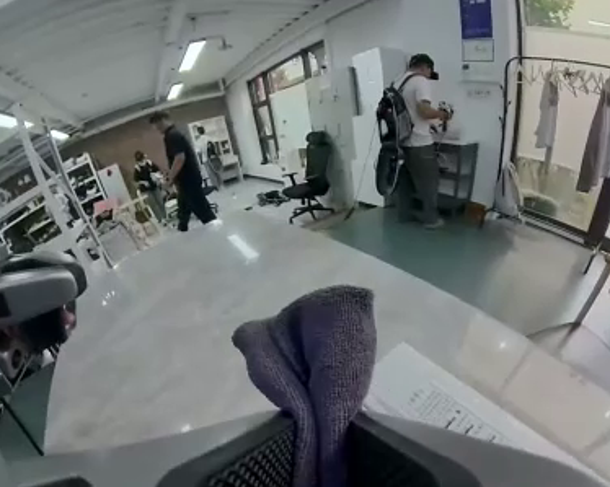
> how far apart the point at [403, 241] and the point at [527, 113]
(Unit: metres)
Estimated: 1.70 m.
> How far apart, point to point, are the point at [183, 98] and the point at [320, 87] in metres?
Straight line: 4.23 m.
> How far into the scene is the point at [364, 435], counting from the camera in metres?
0.07 m, roughly.
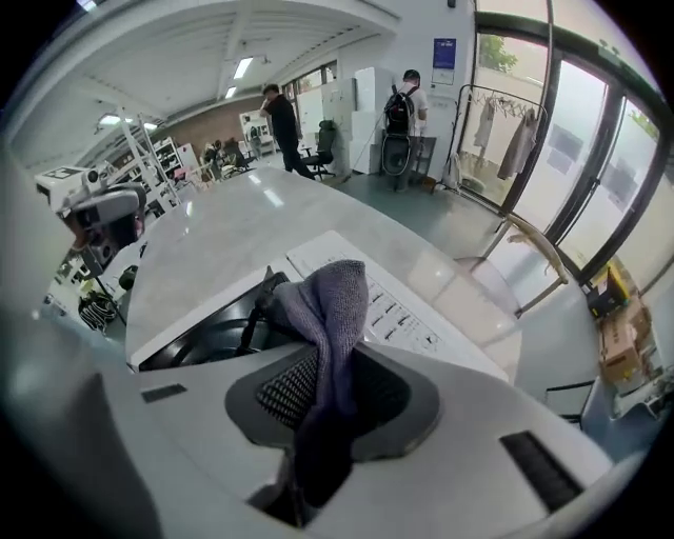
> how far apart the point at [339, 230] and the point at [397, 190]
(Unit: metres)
Estimated: 2.07 m.
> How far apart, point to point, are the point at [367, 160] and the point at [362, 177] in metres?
Straight line: 0.28 m.
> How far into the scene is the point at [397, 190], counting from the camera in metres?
1.99 m, roughly.
